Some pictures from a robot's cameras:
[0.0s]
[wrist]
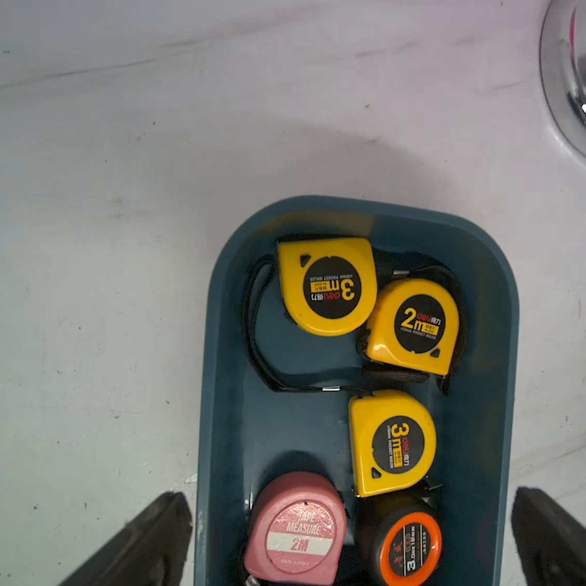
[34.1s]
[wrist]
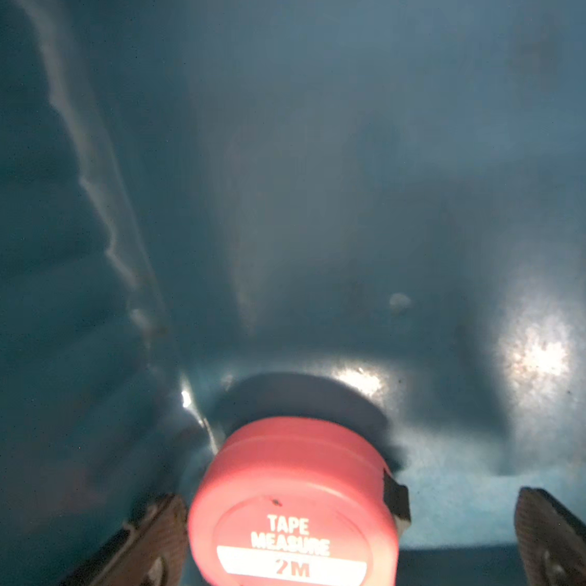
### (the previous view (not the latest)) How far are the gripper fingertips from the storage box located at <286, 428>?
Around 138 millimetres.

